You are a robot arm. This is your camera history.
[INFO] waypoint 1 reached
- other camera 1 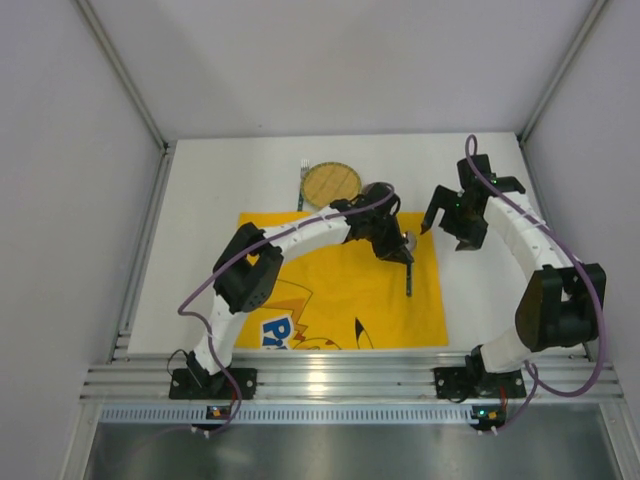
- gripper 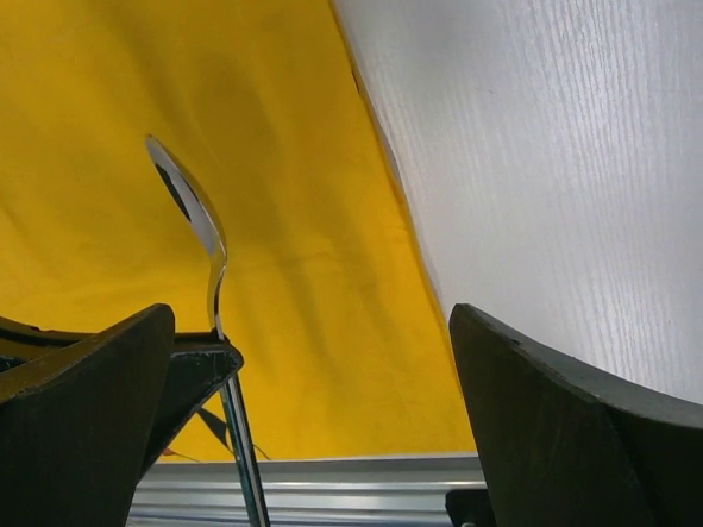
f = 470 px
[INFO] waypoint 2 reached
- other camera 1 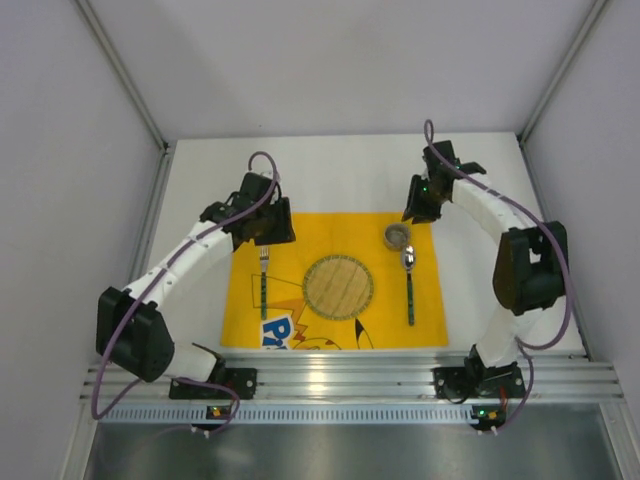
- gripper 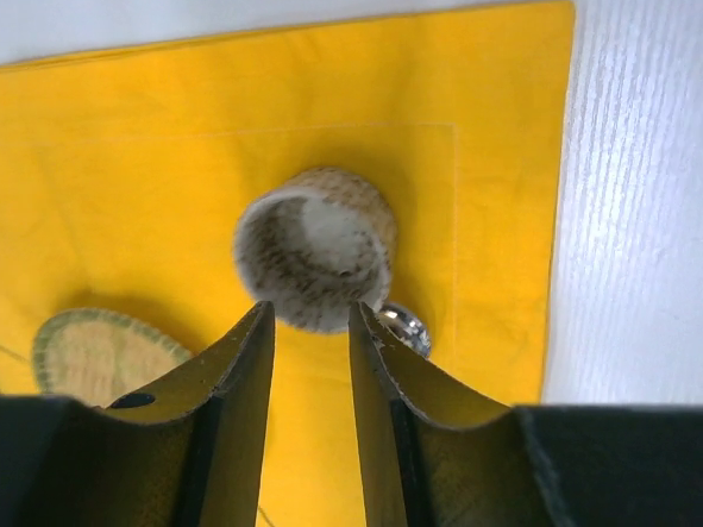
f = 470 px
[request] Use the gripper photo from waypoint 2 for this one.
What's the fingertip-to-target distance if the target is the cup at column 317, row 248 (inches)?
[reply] 3.5
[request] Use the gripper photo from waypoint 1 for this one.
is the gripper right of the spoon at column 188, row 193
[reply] Yep.
